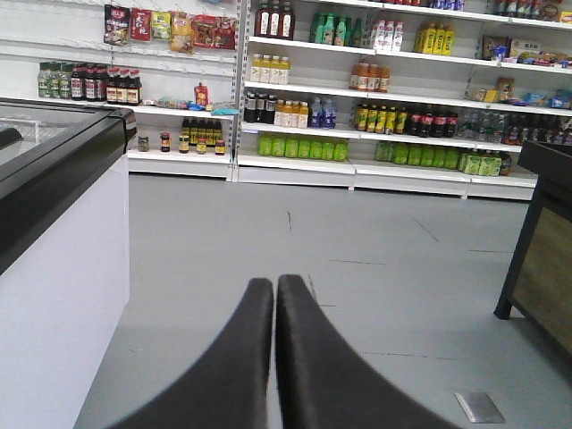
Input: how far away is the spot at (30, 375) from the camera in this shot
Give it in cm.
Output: 59.5 cm.
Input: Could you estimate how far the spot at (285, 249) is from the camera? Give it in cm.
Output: 223.7 cm.
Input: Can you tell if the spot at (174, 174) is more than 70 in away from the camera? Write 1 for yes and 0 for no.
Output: 1
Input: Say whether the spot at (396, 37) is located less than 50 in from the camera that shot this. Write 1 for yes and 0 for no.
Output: 0
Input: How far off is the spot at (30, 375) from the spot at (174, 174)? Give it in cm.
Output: 264.4 cm.
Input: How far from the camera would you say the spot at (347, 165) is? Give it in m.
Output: 3.363 m.
